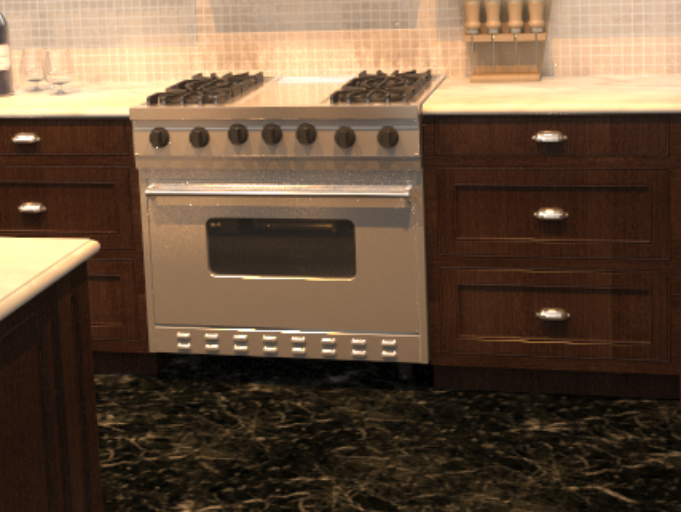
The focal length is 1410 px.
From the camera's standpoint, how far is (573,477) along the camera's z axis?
385 cm

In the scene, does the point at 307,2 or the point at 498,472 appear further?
the point at 307,2

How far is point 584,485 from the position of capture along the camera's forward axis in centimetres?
380

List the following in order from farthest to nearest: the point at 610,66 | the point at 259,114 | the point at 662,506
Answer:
the point at 610,66 → the point at 259,114 → the point at 662,506

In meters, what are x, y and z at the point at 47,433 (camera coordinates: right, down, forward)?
(-0.54, 0.32, 2.61)

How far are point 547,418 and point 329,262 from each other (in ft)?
2.62

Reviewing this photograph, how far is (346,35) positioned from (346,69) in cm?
12

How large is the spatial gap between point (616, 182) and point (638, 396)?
67 cm

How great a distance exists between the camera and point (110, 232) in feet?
14.9

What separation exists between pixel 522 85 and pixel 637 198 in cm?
58

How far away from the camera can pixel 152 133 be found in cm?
433

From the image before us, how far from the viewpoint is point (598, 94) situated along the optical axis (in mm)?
4286

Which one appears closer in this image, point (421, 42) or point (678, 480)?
point (678, 480)

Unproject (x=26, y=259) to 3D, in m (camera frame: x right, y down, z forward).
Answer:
(-0.58, 0.01, 2.59)

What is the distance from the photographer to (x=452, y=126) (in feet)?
13.9

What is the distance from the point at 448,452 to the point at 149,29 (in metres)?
1.91

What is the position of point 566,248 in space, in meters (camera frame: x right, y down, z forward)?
(0.67, -0.03, 4.27)

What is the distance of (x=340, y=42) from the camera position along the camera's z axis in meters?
4.85

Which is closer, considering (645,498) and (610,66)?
(645,498)

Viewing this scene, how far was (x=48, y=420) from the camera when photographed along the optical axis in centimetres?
260

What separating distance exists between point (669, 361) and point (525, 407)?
441mm

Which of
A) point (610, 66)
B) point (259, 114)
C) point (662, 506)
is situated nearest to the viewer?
point (662, 506)

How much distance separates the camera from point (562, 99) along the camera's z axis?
166 inches
